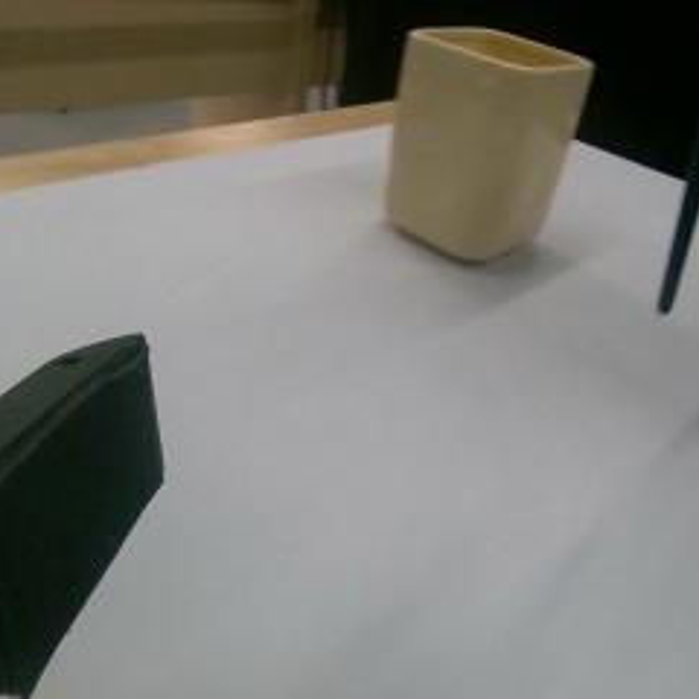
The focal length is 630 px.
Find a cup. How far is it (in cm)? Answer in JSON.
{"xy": [487, 138], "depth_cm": 32.4}
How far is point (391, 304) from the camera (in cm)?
32.3
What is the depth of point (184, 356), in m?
0.263
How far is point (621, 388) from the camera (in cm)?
29.7
